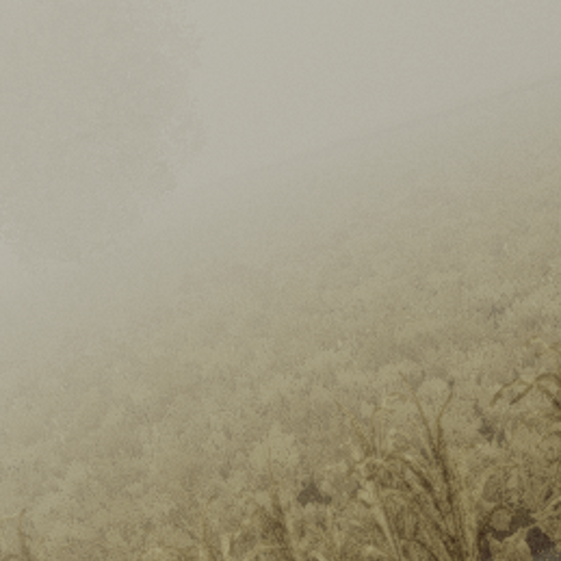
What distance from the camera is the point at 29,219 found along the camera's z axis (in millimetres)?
26568

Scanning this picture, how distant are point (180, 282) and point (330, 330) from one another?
9.35 meters

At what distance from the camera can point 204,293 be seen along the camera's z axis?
17.3 metres

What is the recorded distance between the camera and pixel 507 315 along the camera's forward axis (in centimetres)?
937

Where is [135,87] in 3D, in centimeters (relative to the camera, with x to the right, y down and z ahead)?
(-647, -842, 3059)

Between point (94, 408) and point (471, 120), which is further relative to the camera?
point (471, 120)

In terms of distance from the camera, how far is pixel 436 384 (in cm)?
815

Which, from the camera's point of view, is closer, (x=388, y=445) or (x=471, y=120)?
(x=388, y=445)

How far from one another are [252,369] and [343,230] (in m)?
9.09

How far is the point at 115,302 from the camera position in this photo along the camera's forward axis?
1950 centimetres

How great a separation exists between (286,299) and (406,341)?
503cm

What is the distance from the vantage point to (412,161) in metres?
28.2

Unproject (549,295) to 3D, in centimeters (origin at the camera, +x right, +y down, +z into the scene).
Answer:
(378, 24, 1007)

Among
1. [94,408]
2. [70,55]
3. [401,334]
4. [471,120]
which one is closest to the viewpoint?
[401,334]

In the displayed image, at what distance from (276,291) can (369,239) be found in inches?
103

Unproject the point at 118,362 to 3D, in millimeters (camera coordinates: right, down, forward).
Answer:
(-3246, 1658, 13506)

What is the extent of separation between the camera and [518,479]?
5.96 metres

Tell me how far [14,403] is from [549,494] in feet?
36.1

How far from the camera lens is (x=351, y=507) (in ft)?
20.5

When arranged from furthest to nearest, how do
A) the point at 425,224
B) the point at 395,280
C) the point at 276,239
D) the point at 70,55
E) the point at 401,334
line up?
the point at 70,55 → the point at 276,239 → the point at 425,224 → the point at 395,280 → the point at 401,334

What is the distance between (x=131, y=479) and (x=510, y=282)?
5984 mm

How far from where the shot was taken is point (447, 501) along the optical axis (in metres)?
4.49

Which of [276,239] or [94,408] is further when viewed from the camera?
[276,239]
